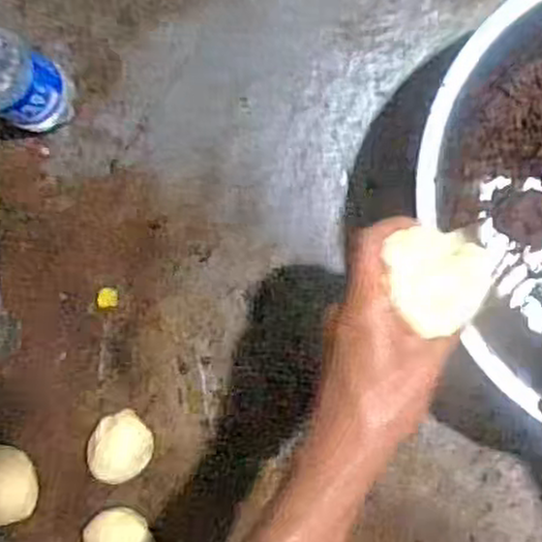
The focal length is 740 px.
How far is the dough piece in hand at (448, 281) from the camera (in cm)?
46.6
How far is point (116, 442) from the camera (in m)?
0.607
